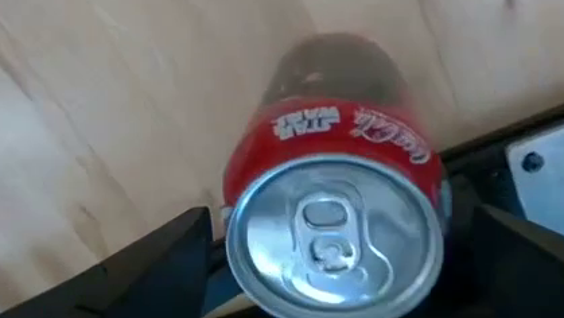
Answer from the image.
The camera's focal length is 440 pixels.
Question: What's the depth to the spot at 123,283?
Answer: 68 millimetres

Question: Say which is more distant from the camera: the red cola can at 334,235 or the spot at 428,11.
Answer: the spot at 428,11

Question: Work out how far the spot at 259,22 is from the camera's viewpoint.
Answer: 206 millimetres

Question: Give me the range from the camera to the spot at 466,130.
Answer: 216 millimetres

Question: How far would I have to move to get from the spot at 466,130 to the red cola can at 334,235 in a straight line?
Answer: 139 millimetres

Question: Which is closest to the camera between the spot at 259,162 and the spot at 497,62?
Answer: the spot at 259,162

